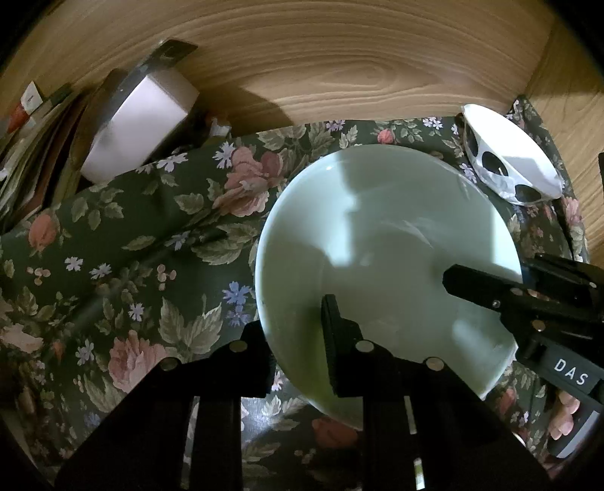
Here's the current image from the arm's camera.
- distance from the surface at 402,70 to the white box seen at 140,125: 21.8cm.
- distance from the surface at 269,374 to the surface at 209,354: 6.7cm.
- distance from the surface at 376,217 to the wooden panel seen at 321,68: 13.1cm.
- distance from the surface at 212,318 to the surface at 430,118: 29.0cm.
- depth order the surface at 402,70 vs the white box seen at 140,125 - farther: The surface at 402,70.
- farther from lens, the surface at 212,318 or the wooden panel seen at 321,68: The wooden panel seen at 321,68.
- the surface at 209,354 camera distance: 11.9cm.
